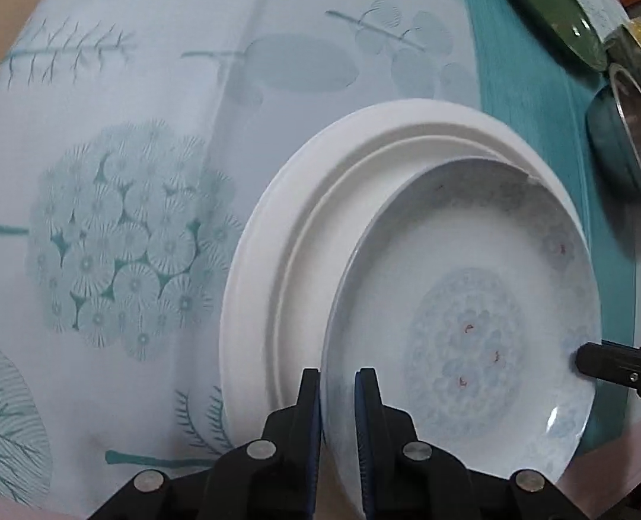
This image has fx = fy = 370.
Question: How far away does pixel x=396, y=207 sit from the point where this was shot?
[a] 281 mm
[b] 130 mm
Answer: [b] 130 mm

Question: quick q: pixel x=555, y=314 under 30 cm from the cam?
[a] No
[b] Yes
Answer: [b] Yes

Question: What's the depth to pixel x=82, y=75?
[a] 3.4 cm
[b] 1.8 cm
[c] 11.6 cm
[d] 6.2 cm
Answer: [c] 11.6 cm

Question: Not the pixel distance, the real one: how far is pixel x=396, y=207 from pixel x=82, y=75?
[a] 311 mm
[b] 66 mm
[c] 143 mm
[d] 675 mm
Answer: [c] 143 mm

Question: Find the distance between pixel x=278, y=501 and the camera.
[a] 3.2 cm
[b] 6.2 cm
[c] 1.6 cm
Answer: [b] 6.2 cm

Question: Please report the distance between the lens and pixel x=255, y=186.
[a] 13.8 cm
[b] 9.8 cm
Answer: [a] 13.8 cm

